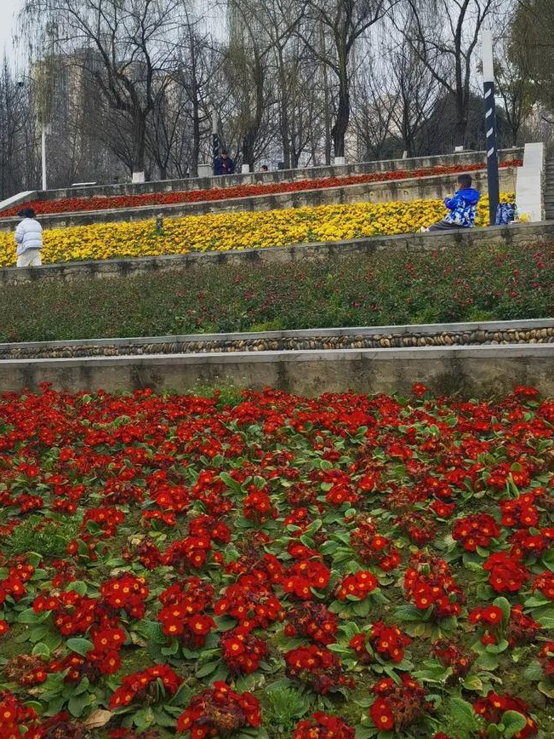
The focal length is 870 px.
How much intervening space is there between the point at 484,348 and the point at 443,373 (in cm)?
34

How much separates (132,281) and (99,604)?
10.5m

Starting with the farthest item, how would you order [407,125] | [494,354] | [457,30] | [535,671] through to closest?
[407,125]
[457,30]
[494,354]
[535,671]

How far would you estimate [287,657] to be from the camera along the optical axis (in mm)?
3071

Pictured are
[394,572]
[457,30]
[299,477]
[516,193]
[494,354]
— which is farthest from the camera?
[457,30]

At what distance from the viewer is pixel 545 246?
10853 millimetres

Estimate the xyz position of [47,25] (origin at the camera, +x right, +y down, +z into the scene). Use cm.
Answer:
(-787, -1170, 2850)

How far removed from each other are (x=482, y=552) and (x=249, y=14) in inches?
1168

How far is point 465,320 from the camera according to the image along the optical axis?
8.66 meters

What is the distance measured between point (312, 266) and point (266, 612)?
892 cm

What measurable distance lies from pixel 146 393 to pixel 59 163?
5433cm

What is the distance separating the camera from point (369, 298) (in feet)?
31.8

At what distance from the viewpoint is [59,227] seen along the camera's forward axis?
20897 millimetres

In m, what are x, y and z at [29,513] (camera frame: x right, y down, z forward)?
(-1.32, 0.75, 4.85)

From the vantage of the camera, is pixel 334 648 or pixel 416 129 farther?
pixel 416 129

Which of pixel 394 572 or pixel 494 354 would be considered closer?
pixel 394 572

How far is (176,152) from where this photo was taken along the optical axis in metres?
45.5

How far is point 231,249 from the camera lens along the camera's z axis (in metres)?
15.1

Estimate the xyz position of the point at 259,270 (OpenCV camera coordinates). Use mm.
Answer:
(-256, -1435, 12429)

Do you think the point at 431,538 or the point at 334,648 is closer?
the point at 334,648

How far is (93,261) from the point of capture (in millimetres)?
15394

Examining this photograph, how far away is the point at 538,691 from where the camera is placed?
9.87 feet

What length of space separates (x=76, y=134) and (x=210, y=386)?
41.8 m
